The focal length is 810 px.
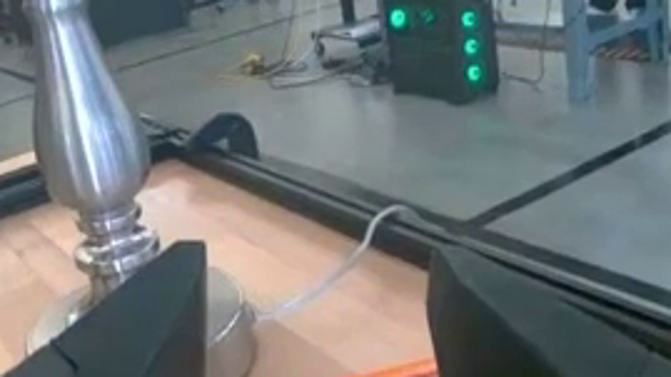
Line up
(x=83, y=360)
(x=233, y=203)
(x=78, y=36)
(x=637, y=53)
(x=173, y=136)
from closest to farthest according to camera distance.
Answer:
1. (x=83, y=360)
2. (x=78, y=36)
3. (x=233, y=203)
4. (x=173, y=136)
5. (x=637, y=53)

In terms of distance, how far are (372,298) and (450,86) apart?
3345 mm

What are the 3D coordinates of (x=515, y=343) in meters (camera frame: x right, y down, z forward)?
(0.017, 0.015, 0.082)

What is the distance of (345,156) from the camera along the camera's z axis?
3290mm

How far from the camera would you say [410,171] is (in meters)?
3.028

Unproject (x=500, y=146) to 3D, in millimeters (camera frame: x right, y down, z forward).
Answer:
(605, -162, 3116)

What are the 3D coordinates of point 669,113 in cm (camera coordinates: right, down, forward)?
(125.5, -28.8, 321.8)

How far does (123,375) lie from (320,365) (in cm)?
38.0

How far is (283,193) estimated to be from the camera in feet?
2.162

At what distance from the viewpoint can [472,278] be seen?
0.314ft

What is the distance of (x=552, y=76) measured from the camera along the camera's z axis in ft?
12.774

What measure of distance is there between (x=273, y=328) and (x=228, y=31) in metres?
4.874

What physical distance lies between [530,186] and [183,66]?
2.679 meters

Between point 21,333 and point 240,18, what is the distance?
15.828 ft

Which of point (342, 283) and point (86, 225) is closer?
point (86, 225)

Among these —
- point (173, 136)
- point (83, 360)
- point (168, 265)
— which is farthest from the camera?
point (173, 136)

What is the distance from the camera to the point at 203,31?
5.225 meters

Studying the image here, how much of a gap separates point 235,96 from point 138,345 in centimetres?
427.8

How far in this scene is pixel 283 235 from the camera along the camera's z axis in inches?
23.67

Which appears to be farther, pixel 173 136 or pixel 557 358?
pixel 173 136

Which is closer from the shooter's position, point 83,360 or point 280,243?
point 83,360

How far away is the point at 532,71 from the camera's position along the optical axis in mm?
3986

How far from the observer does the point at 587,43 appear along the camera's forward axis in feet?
11.720
